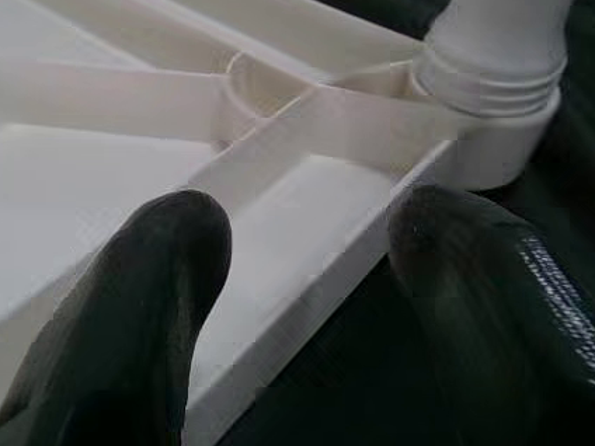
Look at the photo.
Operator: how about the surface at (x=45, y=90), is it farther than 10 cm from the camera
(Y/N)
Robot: Y
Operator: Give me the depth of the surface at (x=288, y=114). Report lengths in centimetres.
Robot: 19.2 cm
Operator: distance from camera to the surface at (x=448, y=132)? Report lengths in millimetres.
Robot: 200 mm
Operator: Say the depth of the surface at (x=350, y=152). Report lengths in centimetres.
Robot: 21.0 cm
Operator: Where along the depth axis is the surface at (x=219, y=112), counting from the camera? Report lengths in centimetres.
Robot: 20.6 cm
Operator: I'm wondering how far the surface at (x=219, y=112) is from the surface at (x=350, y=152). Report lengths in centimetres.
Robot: 5.0 cm
